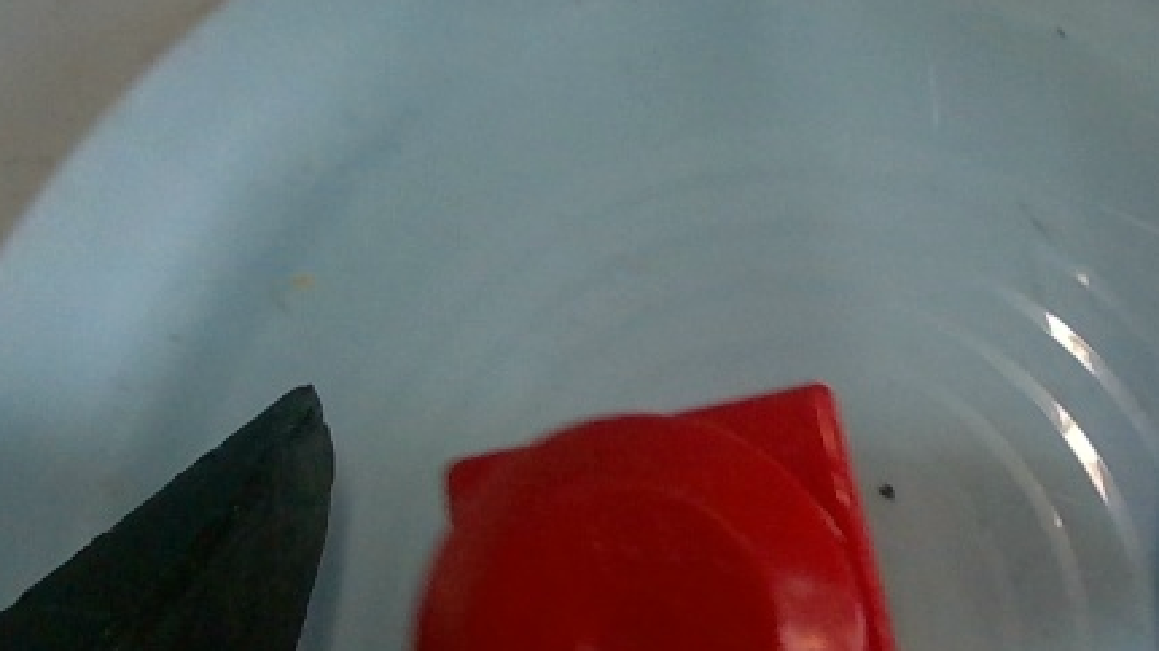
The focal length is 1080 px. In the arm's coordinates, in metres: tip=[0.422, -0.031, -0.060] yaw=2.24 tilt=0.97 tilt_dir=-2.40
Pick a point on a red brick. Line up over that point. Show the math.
Red brick: pixel (660, 606)
Where the gripper would land: (777, 428)
Gap right in the picture ≈ -0.006 m
Gap up in the picture ≈ -0.018 m
Picture right, in the arm's axes = (cos(yaw), sin(yaw)) = (cos(2.24), sin(2.24)) = (-0.620, 0.784)
Picture up, in the arm's axes = (-sin(yaw), cos(yaw)) = (-0.784, -0.620)
Move = gap right * picture right + gap up * picture up = -0.006 * (-0.620, 0.784) + (-0.018) * (-0.784, -0.620) = (0.018, 0.006) m
Target = tip + move = (0.422, -0.031) + (0.018, 0.006) = (0.440, -0.025) m
Length of the move = sqrt(0.018^2 + 0.006^2) = 0.019 m
Lined up before moving (within 0.02 m)? 0.019 < 0.02, so yes
